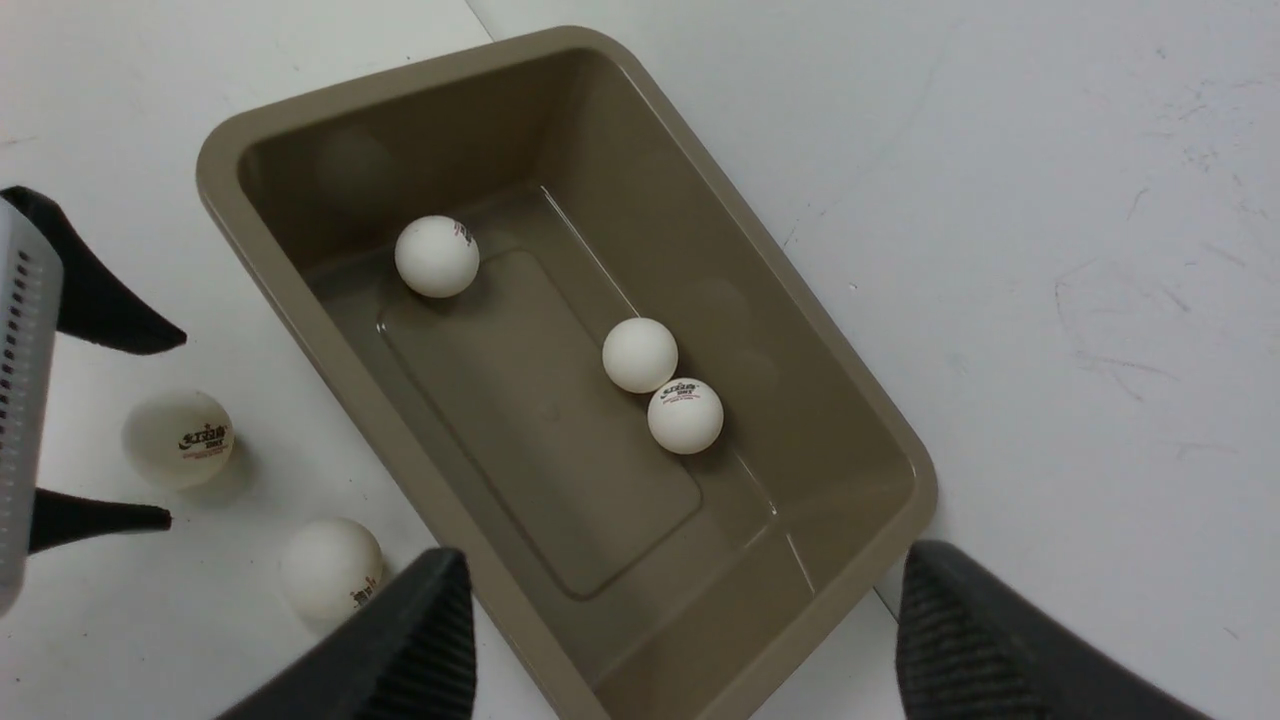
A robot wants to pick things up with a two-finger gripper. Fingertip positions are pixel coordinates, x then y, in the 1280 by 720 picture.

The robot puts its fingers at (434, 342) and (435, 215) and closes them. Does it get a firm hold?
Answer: No

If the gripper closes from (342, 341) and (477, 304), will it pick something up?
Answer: No

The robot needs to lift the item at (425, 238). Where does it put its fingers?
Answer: [[365, 293], [489, 254]]

